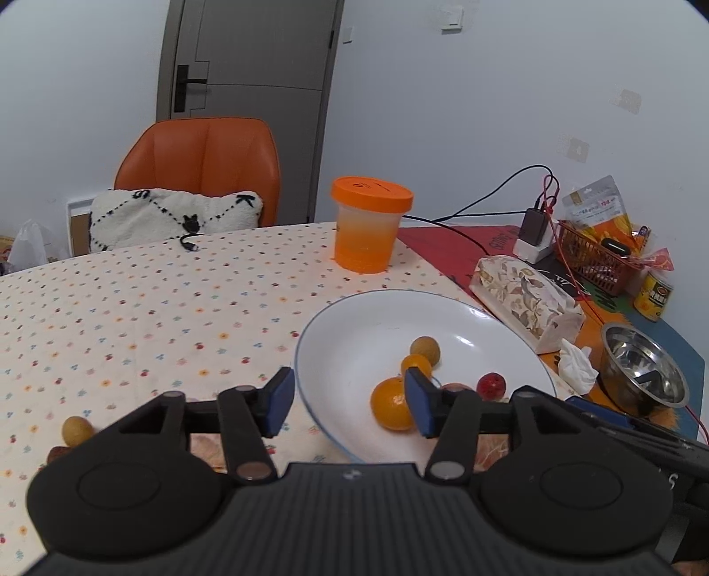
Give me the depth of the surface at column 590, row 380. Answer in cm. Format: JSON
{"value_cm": 24.7}
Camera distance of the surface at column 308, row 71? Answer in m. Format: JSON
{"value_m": 1.370}
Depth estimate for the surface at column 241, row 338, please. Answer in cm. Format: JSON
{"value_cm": 27.7}
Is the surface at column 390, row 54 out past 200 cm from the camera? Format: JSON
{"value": false}
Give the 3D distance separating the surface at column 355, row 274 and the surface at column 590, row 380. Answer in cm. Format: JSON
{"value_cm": 29.4}
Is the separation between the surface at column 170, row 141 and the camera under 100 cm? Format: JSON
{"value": true}
